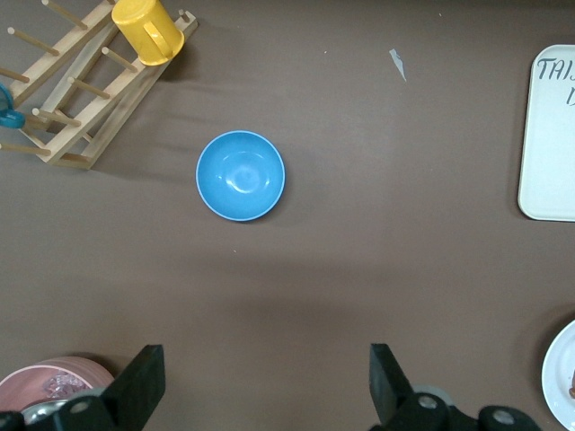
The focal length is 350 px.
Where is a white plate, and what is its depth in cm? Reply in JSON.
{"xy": [548, 166], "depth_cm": 53.9}
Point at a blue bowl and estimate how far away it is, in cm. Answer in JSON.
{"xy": [240, 172], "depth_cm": 55.6}
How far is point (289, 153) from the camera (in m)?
0.562
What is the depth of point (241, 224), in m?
0.577
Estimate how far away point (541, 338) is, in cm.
56.3
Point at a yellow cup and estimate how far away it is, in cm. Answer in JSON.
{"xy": [142, 20], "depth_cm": 44.2}
